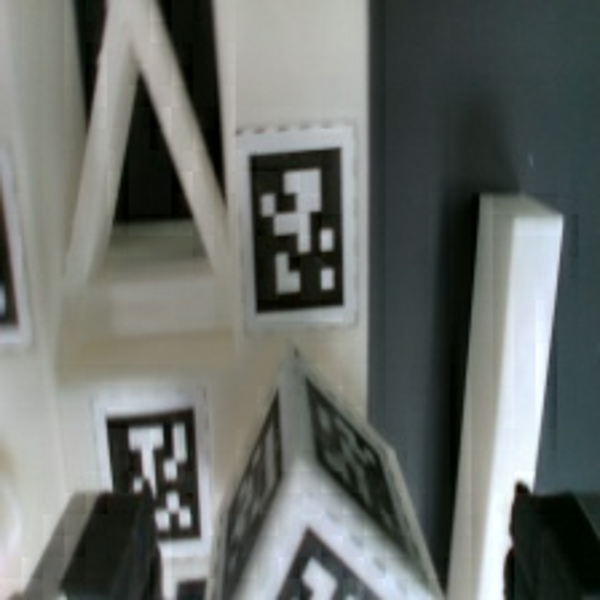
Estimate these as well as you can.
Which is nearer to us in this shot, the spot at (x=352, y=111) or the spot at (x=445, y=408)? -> the spot at (x=352, y=111)
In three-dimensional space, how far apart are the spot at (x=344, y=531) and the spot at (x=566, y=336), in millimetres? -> 190 mm
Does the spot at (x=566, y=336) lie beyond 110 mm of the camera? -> yes
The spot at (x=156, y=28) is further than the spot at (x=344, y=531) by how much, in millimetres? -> 27 mm
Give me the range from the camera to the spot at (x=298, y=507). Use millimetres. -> 66 mm
